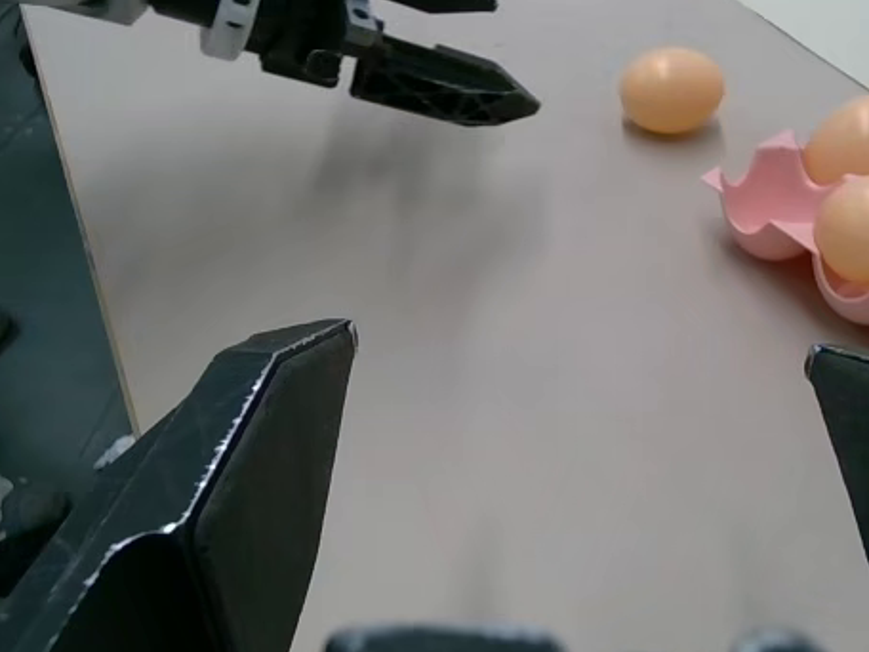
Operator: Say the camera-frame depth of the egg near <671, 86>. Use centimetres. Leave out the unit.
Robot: 33.5
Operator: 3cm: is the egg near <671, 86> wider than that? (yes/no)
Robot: yes
